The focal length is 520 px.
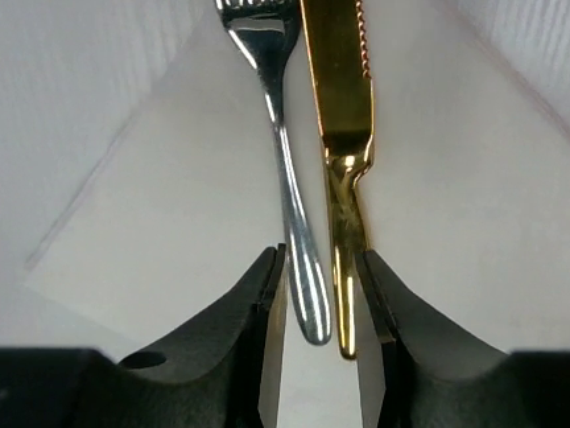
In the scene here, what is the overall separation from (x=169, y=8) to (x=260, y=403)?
131 millimetres

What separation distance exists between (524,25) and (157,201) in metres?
0.149

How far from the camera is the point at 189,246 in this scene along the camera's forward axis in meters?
0.223

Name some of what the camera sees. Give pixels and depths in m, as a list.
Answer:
- paper napkin (500,212): 0.191 m
- silver fork (283,145): 0.190 m

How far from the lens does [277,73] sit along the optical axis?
6.87 inches

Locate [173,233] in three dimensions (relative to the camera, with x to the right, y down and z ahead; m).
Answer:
(-0.046, 0.008, 0.221)

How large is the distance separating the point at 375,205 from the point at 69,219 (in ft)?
0.421

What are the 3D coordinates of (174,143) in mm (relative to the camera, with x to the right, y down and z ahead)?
(-41, -26, 197)

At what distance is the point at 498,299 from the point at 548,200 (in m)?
0.051

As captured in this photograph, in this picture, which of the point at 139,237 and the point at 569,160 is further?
the point at 139,237

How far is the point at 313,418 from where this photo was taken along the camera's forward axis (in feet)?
0.912

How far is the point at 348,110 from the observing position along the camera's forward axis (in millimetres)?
174

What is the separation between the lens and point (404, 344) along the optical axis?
8.0 cm

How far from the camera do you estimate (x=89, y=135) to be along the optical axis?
20.1 cm

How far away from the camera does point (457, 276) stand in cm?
21.1

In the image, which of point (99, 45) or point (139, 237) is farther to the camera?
point (139, 237)

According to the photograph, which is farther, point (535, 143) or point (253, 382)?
point (535, 143)

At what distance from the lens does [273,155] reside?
0.193m
